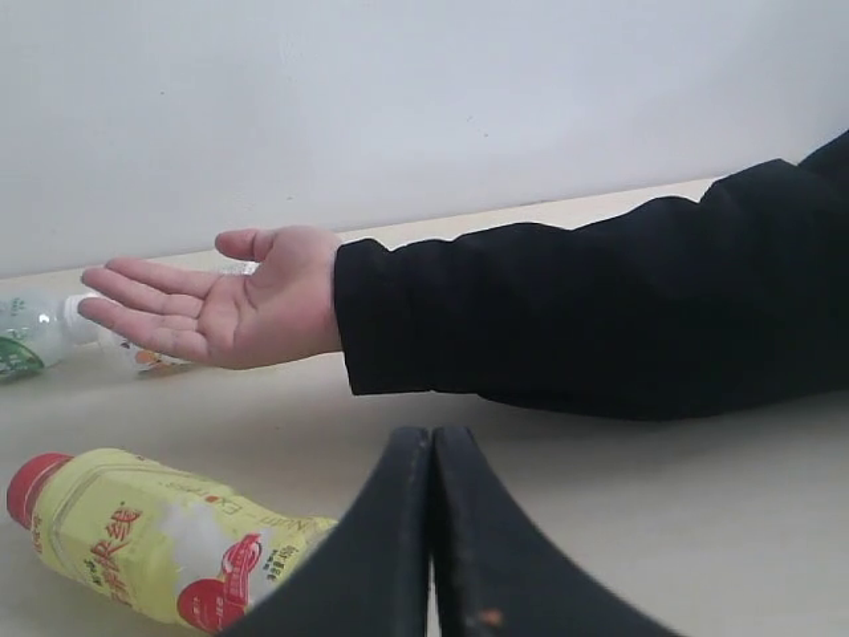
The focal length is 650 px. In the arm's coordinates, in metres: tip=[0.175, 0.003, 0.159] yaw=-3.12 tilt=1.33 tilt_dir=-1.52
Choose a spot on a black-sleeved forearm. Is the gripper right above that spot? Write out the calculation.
Black-sleeved forearm: at (596, 304)
Going straight down, the gripper lands: below the image
Gap right in the image ≈ 0.072 m
Gap up in the image ≈ 0.171 m
Image right, in the arm's axes = (cos(yaw), sin(yaw)) = (cos(-3.12), sin(-3.12)) = (-1.000, -0.022)
Image up, in the arm's axes = (-sin(yaw), cos(yaw)) = (0.022, -1.000)
Move = gap right · image right + gap up · image up = 0.072 · (-1.000, -0.022) + 0.171 · (0.022, -1.000) = (-0.068, -0.173) m
Target = tip + move = (0.175, 0.003) + (-0.068, -0.173) = (0.107, -0.170) m
Distance to move = √((-0.068)² + (-0.173)²) = 0.186 m
Lined up (within 0.02 m)? 0.186 ≥ 0.02, so no
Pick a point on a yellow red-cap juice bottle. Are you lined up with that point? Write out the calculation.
Yellow red-cap juice bottle: at (146, 536)
Going straight down, the gripper lands: below the image
Gap right in the image ≈ -0.138 m
Gap up in the image ≈ 0.099 m
Image right, in the arm's axes = (cos(yaw), sin(yaw)) = (cos(-3.12), sin(-3.12)) = (-1.000, -0.022)
Image up, in the arm's axes = (-sin(yaw), cos(yaw)) = (0.022, -1.000)
Move = gap right · image right + gap up · image up = -0.138 · (-1.000, -0.022) + 0.099 · (0.022, -1.000) = (0.140, -0.096) m
Target = tip + move = (0.175, 0.003) + (0.140, -0.096) = (0.315, -0.093) m
Distance to move = √(0.140² + (-0.096)²) = 0.170 m
Lined up (within 0.02 m)? 0.170 ≥ 0.02, so no
